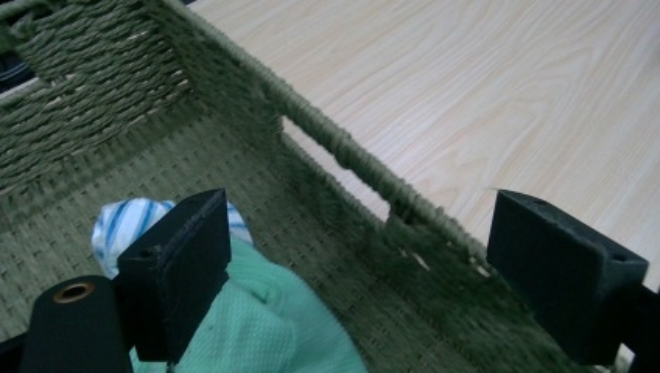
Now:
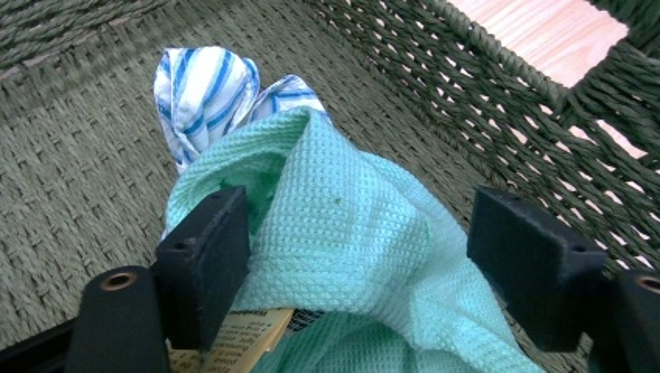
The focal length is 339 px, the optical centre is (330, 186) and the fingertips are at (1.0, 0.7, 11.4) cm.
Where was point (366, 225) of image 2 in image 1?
[236, 340]
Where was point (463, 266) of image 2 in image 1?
[337, 353]
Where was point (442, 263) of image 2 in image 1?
[313, 354]
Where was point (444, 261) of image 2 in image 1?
[315, 353]
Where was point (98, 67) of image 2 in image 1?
[59, 192]
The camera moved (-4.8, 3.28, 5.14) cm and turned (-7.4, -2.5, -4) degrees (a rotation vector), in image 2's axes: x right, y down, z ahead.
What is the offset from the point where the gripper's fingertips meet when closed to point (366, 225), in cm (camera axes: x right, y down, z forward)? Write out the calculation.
Same point in image 1: (236, 340)
Lens distortion: small
Corrected for the turn = (236, 340) rotated by (7.4, 2.5, 4) degrees = (247, 283)
Disparity in x = 247 - 366 = -119 px
Pixels from centre = 247 - 330 = -83 px
Depth = (focal length × move right - pixels from centre × move ahead) / disparity = (339 × (-4.8) - (-83) × 5.14) / (-119) = (-1627.2 - (-426.62)) / (-119) = -1200.58 / (-119) = 10.1 cm
Right of the camera = (x - centre x) × depth / focal length = (366 - 330) × 10.1 / 339 = 1.1 cm
Down from the camera = (y - centre y) × depth / focal length = (225 - 186) × 10.1 / 339 = 1.2 cm
Offset = (right, down, depth) - fingertips = (1.1, 1.2, 10.1) - (1.0, 0.7, 11.4) = (0.1, 0.5, -1.3) cm
Between the fingers? yes
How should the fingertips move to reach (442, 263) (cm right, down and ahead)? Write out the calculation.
Same point in image 1: (313, 354)
Lens distortion: small
Corrected for the turn = (313, 354) rotated by (7.4, 2.5, 4) degrees = (319, 301)
Disparity in x = 319 - 442 = -123 px
Pixels from centre = 319 - 330 = -11 px
Depth = (focal length × move right - pixels from centre × move ahead) / disparity = (339 × (-4.8) - (-11) × 5.14) / (-123) = (-1627.2 - (-56.54)) / (-123) = -1570.66 / (-123) = 12.8 cm
Right of the camera = (x - centre x) × depth / focal length = (442 - 330) × 12.8 / 339 = 4.2 cm
Down from the camera = (y - centre y) × depth / focal length = (263 - 186) × 12.8 / 339 = 2.9 cm
Offset = (right, down, depth) - fingertips = (4.2, 2.9, 12.8) - (1.0, 0.7, 11.4) = (3.2, 2.2, 1.4) cm
Between the fingers? no
